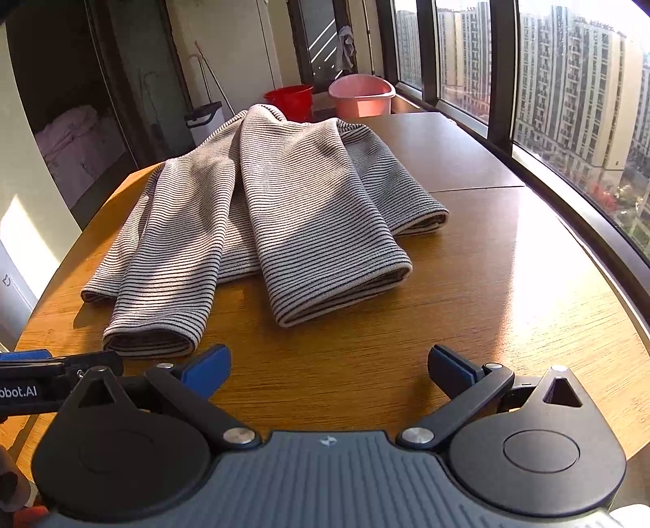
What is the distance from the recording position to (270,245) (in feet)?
0.756

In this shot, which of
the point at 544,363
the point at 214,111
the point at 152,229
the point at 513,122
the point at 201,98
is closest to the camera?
the point at 544,363

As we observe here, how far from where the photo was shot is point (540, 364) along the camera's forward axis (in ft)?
0.457

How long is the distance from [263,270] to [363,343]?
0.091 metres

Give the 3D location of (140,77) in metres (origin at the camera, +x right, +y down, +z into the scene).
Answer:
(-1.262, -1.330, 1.396)

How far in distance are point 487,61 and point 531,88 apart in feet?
0.949

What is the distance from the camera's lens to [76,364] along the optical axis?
0.119 meters

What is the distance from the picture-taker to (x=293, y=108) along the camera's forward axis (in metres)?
1.741

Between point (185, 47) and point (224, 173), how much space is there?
211.9 centimetres

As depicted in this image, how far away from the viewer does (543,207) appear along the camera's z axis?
23.4 centimetres

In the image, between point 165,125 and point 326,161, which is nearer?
point 326,161

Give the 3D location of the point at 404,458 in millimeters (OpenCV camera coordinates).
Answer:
(15, 37, 51)

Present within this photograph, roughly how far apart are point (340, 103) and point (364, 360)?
1.790 metres

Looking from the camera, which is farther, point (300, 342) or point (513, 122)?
point (513, 122)

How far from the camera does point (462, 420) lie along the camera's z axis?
0.205ft

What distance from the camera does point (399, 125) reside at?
404 millimetres

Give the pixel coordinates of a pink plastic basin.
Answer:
(361, 97)

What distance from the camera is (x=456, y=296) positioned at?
187 mm
